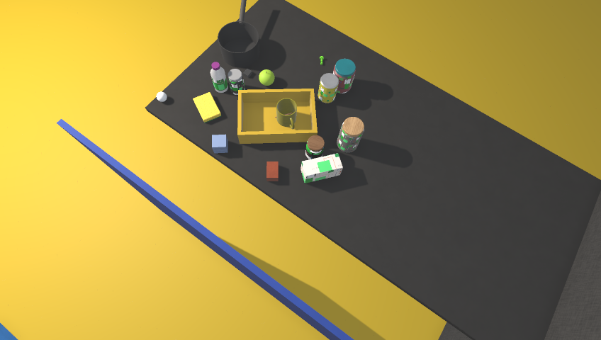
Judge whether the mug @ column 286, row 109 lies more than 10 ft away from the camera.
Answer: No.
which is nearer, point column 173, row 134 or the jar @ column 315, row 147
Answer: jar @ column 315, row 147
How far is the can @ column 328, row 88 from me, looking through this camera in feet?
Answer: 4.5
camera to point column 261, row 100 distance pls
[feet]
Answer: 4.7
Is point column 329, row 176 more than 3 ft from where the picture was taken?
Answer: Yes.
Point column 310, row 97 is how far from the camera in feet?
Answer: 4.7
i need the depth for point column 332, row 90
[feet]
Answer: 4.5
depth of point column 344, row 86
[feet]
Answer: 4.7
